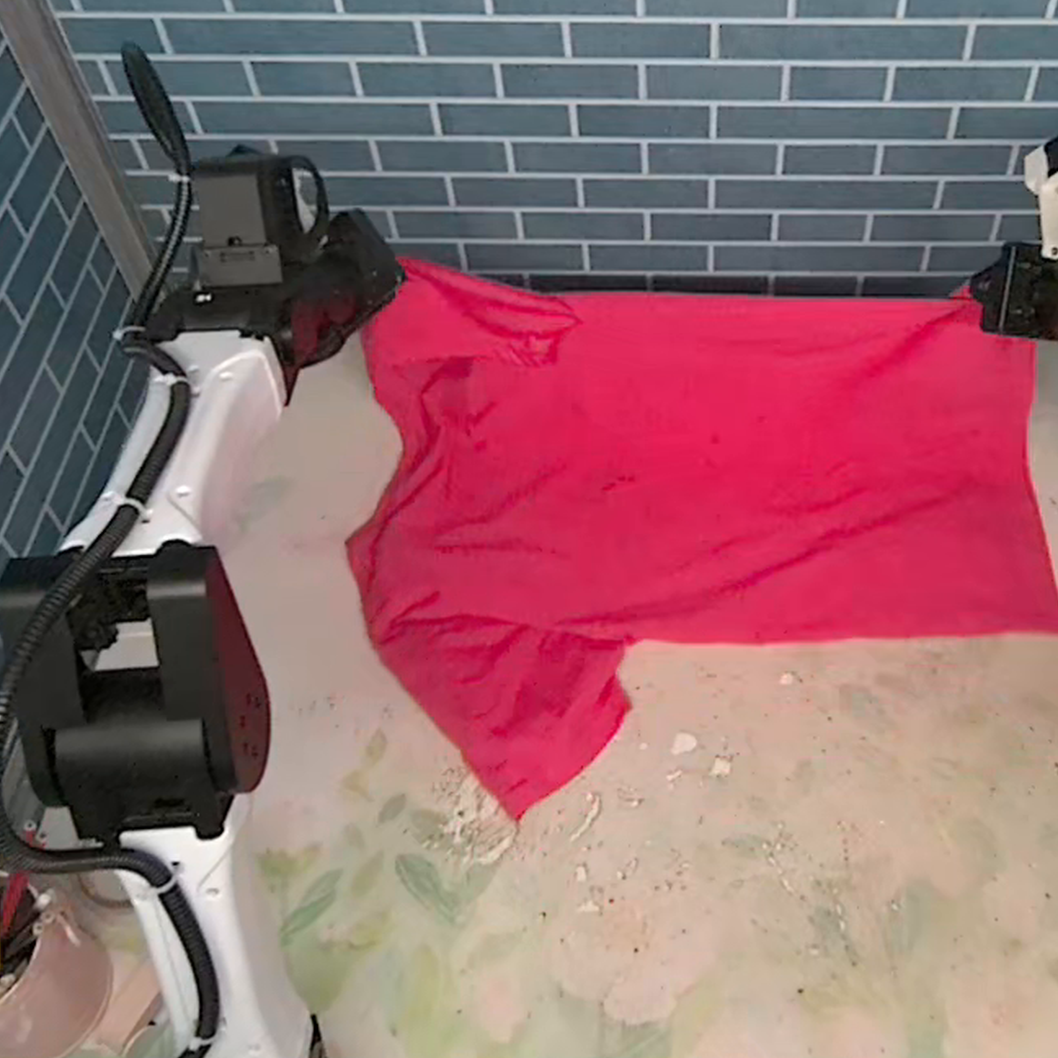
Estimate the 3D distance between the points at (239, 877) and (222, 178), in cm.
40.4
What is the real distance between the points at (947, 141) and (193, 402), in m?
0.72
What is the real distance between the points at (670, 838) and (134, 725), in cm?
45.6
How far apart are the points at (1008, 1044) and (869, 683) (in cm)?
27.7
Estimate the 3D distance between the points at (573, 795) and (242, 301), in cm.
44.8
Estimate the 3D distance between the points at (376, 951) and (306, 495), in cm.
41.7
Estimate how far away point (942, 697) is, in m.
0.98
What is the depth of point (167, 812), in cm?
57.2
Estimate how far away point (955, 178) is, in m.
1.10
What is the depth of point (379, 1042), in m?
0.81
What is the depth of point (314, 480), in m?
1.10
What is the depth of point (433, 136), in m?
1.10
